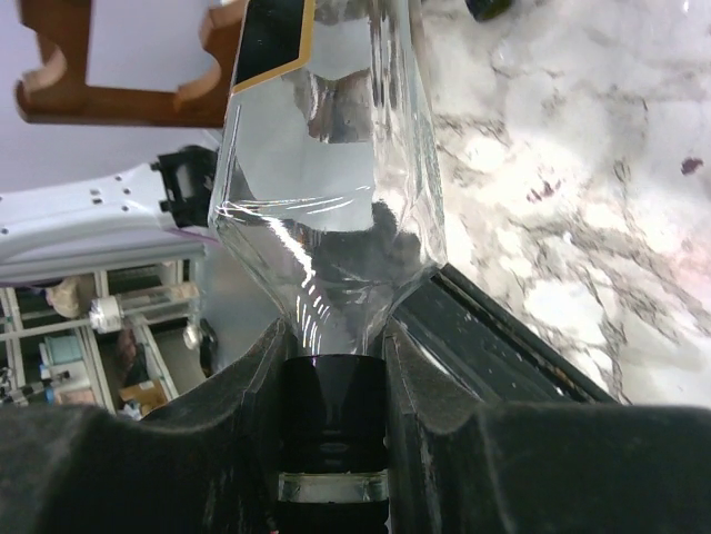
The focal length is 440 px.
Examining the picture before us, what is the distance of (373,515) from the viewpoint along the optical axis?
0.325 feet

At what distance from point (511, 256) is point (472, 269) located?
38 millimetres

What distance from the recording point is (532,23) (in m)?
0.277

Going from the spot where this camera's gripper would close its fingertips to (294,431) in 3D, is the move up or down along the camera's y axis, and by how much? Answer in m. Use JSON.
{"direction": "down", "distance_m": 0.021}

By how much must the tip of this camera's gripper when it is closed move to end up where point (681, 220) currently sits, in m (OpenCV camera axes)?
(0.179, -0.046, 0.082)

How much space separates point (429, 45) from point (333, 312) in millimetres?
305

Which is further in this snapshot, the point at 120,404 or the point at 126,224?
the point at 120,404

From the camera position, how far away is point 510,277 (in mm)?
322

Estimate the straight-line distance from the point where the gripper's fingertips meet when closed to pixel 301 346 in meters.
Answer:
0.030

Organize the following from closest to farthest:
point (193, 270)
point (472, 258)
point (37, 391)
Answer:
point (472, 258), point (193, 270), point (37, 391)

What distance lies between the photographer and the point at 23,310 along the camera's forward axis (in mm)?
2303

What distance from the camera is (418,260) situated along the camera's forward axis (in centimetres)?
12.0

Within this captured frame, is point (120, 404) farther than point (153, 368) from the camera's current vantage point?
No

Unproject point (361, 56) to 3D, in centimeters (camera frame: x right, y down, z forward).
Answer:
(0.1, -6.3, 12.7)

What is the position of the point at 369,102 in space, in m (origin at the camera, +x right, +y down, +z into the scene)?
(0.003, -0.047, 0.123)

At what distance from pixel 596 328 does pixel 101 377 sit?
2.580m

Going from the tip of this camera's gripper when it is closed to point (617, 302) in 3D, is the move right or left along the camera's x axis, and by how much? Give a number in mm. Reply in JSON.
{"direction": "right", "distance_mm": 164}

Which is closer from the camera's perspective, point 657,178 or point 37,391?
point 657,178

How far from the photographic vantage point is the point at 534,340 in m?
0.314

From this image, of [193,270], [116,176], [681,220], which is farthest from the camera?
[193,270]

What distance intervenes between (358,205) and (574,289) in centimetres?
22.2

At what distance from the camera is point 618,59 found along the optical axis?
0.242 metres

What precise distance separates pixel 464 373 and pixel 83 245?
65.3 centimetres

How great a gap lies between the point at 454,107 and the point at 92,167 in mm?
624

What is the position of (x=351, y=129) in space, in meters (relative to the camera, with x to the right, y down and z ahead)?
(-0.002, -0.039, 0.121)

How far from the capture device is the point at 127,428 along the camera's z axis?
0.039 m

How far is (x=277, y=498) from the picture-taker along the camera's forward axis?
3.48 inches
